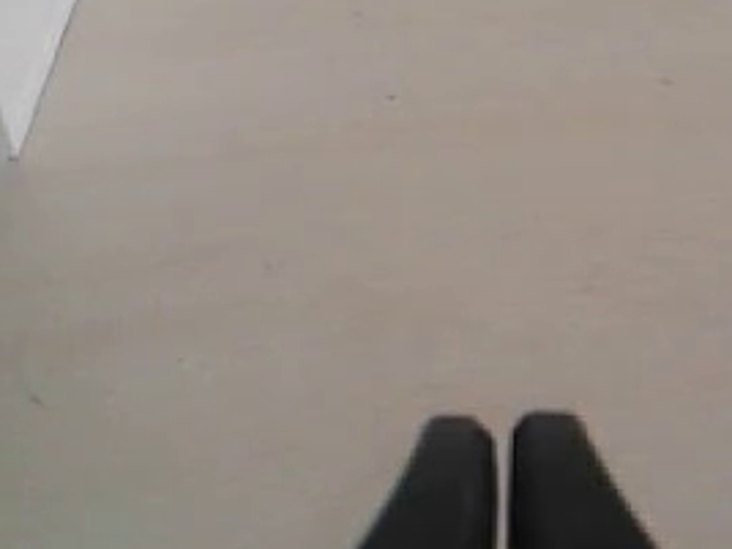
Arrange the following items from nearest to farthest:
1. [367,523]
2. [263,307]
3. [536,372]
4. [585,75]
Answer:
[367,523] → [536,372] → [263,307] → [585,75]

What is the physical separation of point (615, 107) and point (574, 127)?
0.061 feet

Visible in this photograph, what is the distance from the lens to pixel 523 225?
0.427 metres

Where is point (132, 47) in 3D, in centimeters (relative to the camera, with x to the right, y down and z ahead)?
(-9.3, -9.1, 54.6)

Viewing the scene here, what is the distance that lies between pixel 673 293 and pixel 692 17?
16.5 centimetres

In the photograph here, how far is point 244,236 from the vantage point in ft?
1.446

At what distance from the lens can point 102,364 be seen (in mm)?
403

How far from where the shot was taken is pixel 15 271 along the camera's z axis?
0.442 meters

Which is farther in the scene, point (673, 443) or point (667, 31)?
point (667, 31)

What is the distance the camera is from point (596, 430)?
0.356m

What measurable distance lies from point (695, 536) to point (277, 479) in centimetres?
10.8

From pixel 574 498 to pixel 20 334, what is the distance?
339 mm

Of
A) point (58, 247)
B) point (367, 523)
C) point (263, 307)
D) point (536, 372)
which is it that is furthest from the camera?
point (58, 247)

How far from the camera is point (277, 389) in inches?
15.15

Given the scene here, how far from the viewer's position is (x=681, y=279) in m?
0.396

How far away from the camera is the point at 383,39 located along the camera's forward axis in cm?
52.8

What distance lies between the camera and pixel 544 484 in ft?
0.336

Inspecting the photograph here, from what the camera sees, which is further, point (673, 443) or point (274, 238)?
point (274, 238)

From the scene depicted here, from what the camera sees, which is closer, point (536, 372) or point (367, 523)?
point (367, 523)

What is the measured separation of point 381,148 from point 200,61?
0.101 metres

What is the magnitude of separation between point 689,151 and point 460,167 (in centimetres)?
7.8

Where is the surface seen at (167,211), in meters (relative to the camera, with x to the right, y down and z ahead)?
(-0.065, -0.021, 0.456)

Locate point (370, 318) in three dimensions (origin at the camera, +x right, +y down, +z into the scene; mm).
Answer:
(1, 13, 402)
